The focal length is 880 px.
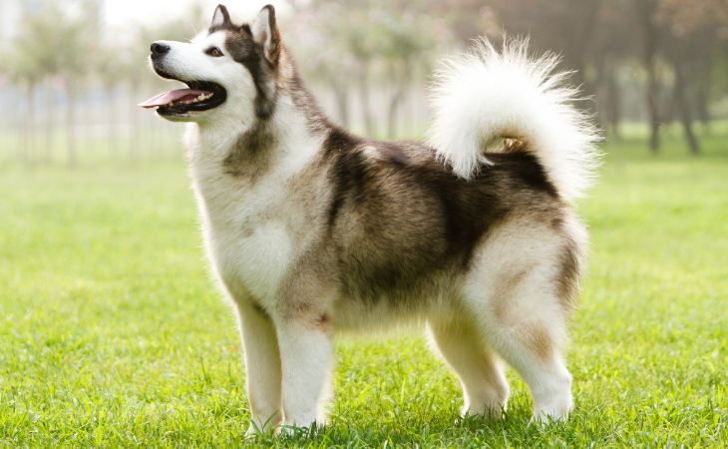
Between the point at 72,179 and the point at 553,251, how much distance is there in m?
23.0

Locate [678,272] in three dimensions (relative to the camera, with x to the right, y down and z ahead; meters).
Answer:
(3.14, 0.48, 8.74)

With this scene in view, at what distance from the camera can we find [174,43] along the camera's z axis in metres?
3.59

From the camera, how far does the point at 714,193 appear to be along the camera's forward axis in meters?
16.5

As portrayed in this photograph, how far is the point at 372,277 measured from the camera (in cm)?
382

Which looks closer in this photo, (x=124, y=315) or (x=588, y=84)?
(x=124, y=315)

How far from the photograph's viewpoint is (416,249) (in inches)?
151

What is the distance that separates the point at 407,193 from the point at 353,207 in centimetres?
26

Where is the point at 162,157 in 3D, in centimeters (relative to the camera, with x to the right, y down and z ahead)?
(-895, -298, 3878)

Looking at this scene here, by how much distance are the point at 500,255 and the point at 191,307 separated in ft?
12.8

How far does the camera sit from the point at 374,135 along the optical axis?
38.8m

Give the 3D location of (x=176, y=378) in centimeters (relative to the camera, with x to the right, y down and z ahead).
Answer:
(-107, 87, 497)

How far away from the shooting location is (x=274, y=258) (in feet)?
12.0

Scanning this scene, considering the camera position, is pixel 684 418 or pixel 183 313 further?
pixel 183 313

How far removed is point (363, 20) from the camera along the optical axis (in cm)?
2870

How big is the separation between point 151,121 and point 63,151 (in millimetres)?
10514

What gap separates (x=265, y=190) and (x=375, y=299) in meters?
0.68

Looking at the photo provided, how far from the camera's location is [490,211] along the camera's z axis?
3.87m

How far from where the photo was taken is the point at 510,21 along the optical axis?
31.1 metres

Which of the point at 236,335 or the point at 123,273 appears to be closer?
the point at 236,335

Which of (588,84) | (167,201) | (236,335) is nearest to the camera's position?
(236,335)

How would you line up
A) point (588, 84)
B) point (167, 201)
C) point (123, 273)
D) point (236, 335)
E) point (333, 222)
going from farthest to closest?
point (588, 84)
point (167, 201)
point (123, 273)
point (236, 335)
point (333, 222)

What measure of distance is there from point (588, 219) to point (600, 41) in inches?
955
